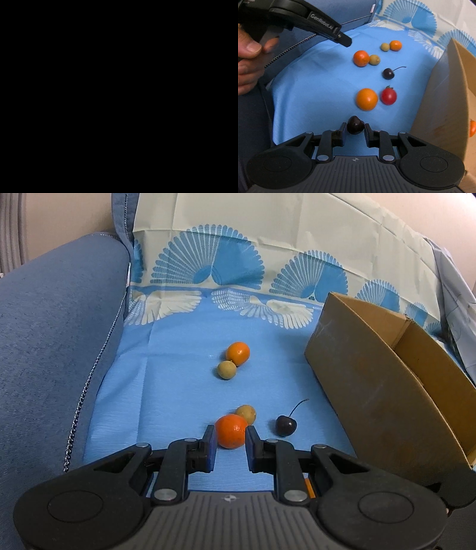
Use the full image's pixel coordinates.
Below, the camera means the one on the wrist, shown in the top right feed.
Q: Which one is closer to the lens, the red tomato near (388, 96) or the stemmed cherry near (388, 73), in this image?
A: the red tomato
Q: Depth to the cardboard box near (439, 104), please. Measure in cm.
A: 13 cm
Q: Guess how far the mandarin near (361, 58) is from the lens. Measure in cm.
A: 24 cm
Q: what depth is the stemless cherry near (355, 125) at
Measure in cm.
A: 13 cm
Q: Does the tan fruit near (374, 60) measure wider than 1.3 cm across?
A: yes
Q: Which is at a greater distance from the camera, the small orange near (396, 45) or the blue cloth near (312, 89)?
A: the small orange
